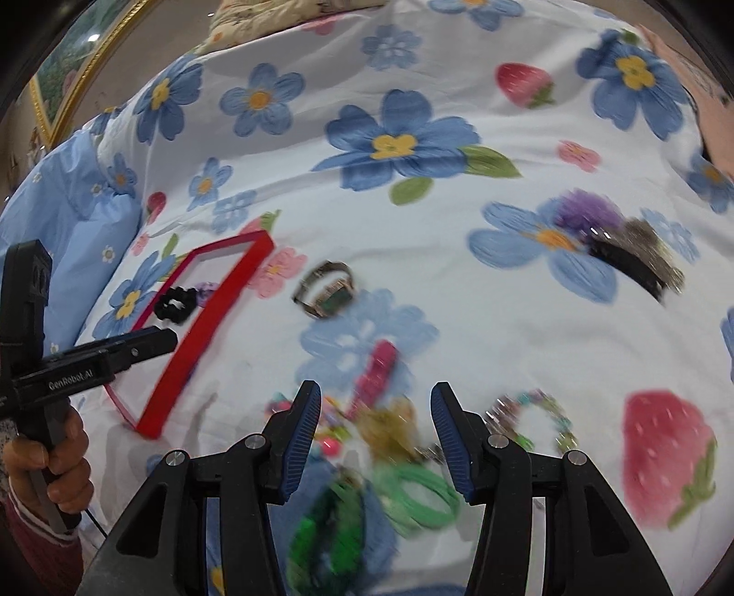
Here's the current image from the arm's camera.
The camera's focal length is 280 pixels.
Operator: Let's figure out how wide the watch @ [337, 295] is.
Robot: about 0.059 meters
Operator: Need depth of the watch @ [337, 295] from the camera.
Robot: about 0.242 meters
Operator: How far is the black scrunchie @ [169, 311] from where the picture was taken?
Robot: about 0.329 meters
